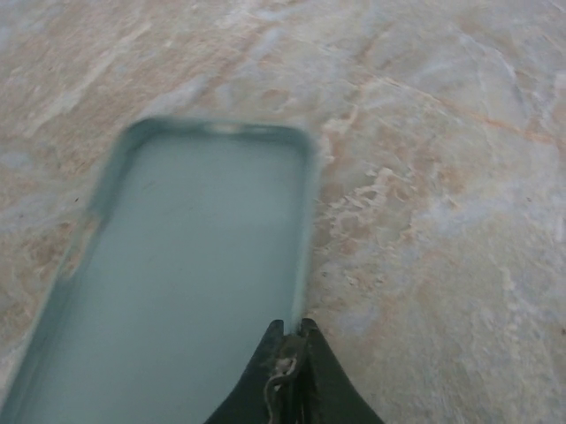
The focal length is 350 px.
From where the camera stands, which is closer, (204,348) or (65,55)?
(204,348)

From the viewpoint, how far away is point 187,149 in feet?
0.442

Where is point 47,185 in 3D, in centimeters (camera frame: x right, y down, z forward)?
(-9.1, -1.0, 13.0)

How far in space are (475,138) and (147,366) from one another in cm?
13.6

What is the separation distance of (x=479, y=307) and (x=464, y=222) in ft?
0.091

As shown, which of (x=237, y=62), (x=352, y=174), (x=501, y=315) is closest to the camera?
(x=501, y=315)

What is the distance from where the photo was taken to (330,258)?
0.365 feet

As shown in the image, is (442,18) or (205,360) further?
(442,18)

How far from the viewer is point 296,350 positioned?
75mm

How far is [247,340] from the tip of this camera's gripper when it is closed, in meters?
0.016

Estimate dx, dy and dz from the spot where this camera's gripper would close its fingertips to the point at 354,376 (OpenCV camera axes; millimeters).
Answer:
(17, 11, 1)

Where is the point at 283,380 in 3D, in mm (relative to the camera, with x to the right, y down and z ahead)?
(-1, 32, 65)

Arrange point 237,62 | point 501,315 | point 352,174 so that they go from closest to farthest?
point 501,315 → point 352,174 → point 237,62

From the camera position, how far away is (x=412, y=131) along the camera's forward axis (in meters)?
0.131

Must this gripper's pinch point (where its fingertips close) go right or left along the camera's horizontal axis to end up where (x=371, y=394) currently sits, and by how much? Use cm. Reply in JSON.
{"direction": "right", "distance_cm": 2.1}

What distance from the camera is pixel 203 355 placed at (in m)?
0.102

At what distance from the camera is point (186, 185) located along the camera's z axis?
12.7cm

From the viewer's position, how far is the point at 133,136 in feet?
0.454

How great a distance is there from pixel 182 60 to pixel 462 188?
5.07 inches

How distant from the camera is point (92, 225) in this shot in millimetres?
122

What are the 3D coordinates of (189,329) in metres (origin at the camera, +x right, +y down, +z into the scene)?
(-0.029, 0.036, 0.105)

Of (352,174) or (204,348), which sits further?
(352,174)

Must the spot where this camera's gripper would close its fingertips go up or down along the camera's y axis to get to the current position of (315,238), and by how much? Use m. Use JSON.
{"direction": "up", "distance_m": 0.026}

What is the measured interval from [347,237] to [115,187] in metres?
0.087

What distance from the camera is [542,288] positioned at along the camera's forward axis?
10.3 cm

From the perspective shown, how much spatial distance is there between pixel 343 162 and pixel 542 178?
6.9 cm

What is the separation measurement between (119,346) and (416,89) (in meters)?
0.142
